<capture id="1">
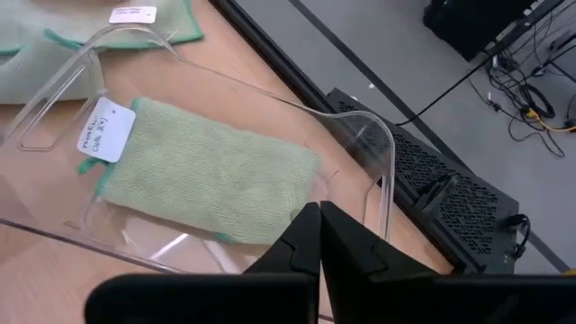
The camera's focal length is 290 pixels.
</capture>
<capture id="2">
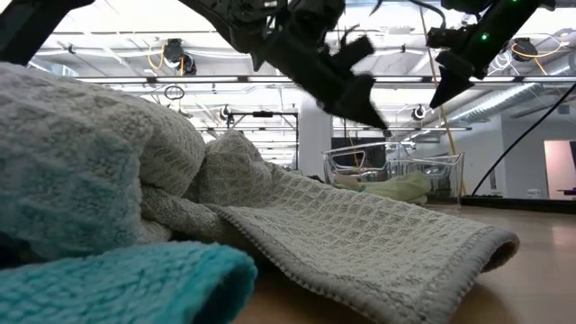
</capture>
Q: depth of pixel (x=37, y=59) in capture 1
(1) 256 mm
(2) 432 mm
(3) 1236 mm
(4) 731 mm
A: 1
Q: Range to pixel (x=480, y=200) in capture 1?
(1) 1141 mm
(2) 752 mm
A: 2
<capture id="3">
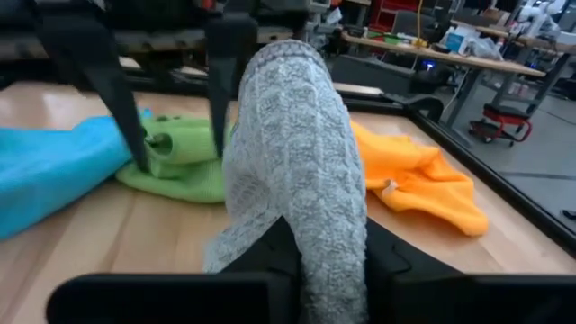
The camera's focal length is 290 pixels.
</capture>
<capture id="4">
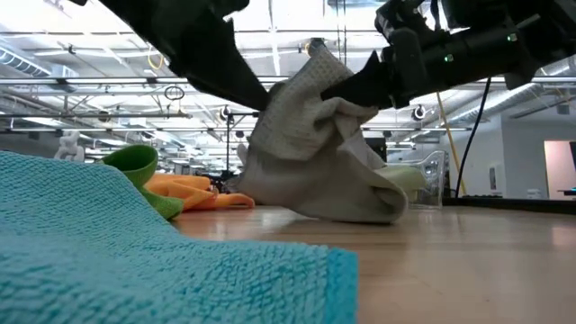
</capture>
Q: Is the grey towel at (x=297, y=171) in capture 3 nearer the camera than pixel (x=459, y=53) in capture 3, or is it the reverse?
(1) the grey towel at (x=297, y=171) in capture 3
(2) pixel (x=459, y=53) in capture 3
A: 1
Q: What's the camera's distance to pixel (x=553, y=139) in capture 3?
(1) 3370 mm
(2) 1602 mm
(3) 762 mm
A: 1
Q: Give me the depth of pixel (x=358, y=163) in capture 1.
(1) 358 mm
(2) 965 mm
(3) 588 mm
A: 1
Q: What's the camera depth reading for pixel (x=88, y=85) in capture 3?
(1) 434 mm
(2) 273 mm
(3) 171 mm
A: 3
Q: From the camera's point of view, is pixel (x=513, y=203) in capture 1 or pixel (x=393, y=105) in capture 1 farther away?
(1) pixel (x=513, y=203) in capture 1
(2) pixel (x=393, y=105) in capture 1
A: 2
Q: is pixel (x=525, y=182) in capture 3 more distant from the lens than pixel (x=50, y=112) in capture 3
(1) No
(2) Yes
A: 2
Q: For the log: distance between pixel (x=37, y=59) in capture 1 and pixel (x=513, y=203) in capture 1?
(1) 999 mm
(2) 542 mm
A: 1
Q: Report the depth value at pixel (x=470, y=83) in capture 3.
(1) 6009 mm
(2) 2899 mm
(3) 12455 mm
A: 2
